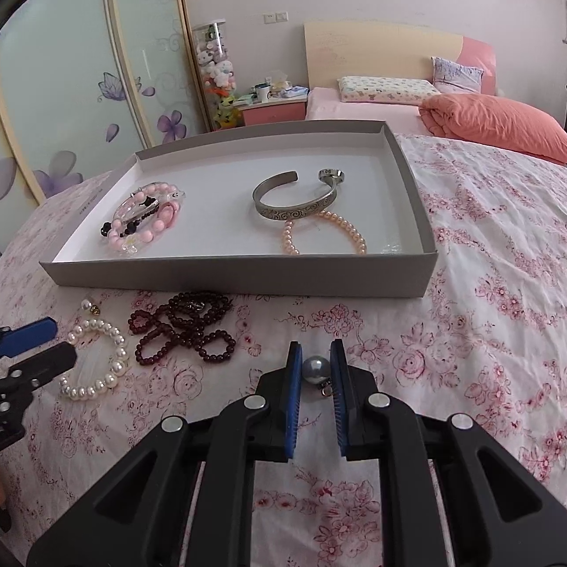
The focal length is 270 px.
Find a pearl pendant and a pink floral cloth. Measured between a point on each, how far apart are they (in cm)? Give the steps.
Pearl pendant: pixel (315, 370), depth ≈ 11.7 cm
Pink floral cloth: pixel (514, 304), depth ≈ 13.7 cm
Gap in the image plane ≈ 12.8 cm
Depth gap = 13.7 - 11.7 = 2.0 cm
Straight-line distance = √(gap in the image plane² + depth gap²) = √(12.8² + 2.0²) = 13.0 cm
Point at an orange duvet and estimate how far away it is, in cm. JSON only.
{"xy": [493, 120], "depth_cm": 73.6}
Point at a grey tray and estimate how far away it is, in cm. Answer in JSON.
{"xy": [247, 273], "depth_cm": 13.7}
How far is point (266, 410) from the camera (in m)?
0.08
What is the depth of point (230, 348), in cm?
13.3
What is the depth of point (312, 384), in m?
0.12
